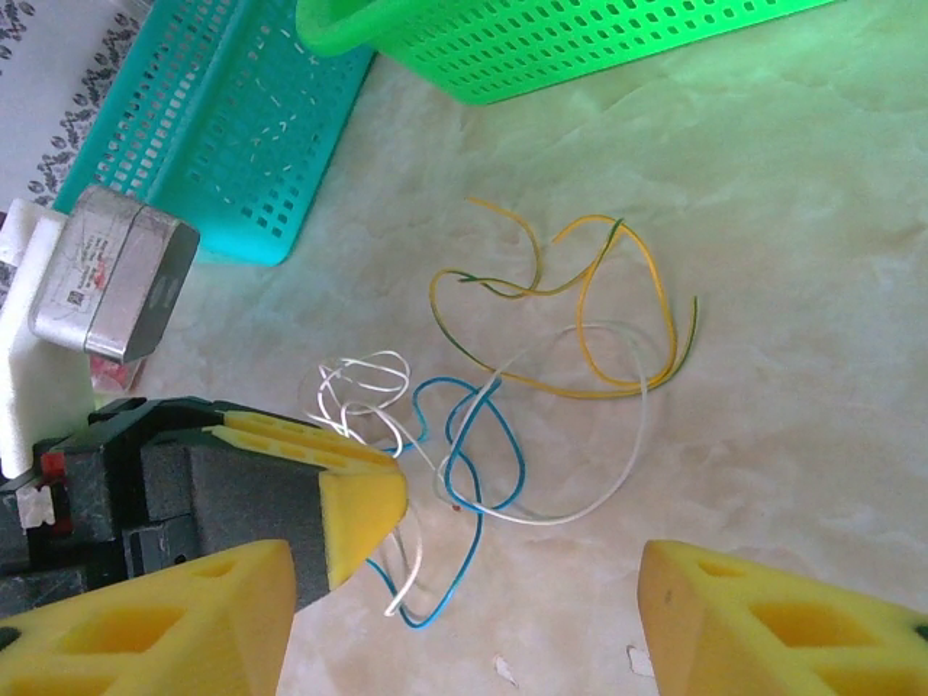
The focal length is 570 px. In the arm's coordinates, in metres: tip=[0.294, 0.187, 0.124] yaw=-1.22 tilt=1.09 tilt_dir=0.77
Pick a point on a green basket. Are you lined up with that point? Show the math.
Green basket: at (487, 51)
Where the gripper would land if lowered vertically: (697, 608)
Gap right in the image: about -0.033 m
Gap up in the image: about 0.237 m
Image right, in the arm's axes = (cos(yaw), sin(yaw)) = (cos(-1.22), sin(-1.22)) = (0.344, -0.939)
Image up, in the arm's axes = (-sin(yaw), cos(yaw)) = (0.939, 0.344)
Move = gap right * image right + gap up * image up = -0.033 * (0.344, -0.939) + 0.237 * (0.939, 0.344) = (0.211, 0.113) m
New position = tip + move = (0.294, 0.187) + (0.211, 0.113) = (0.505, 0.300) m
Length of the move = sqrt(0.211^2 + 0.113^2) = 0.239 m
Lined up (within 0.02 m)? 0.239 >= 0.02, so no
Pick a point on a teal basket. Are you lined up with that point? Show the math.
Teal basket: at (218, 129)
Where the gripper would land if lowered vertically: (697, 608)
Gap right in the image: about -0.197 m
Gap up in the image: about 0.263 m
Image right, in the arm's axes = (cos(yaw), sin(yaw)) = (cos(-1.22), sin(-1.22)) = (0.344, -0.939)
Image up, in the arm's axes = (-sin(yaw), cos(yaw)) = (0.939, 0.344)
Move = gap right * image right + gap up * image up = -0.197 * (0.344, -0.939) + 0.263 * (0.939, 0.344) = (0.179, 0.275) m
New position = tip + move = (0.294, 0.187) + (0.179, 0.275) = (0.473, 0.462) m
Length of the move = sqrt(0.179^2 + 0.275^2) = 0.328 m
Lined up (within 0.02 m)? 0.328 >= 0.02, so no
